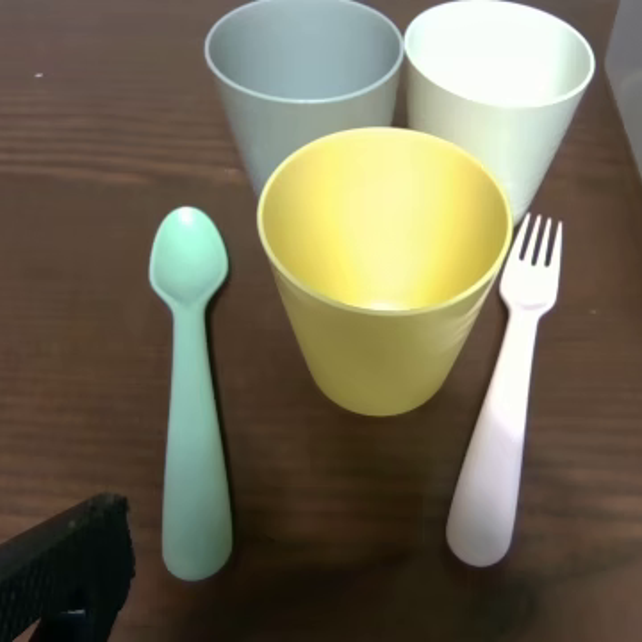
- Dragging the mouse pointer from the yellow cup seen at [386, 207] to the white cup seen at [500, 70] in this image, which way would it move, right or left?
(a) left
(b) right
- b
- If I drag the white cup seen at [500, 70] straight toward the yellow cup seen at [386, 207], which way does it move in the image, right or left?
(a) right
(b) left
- b
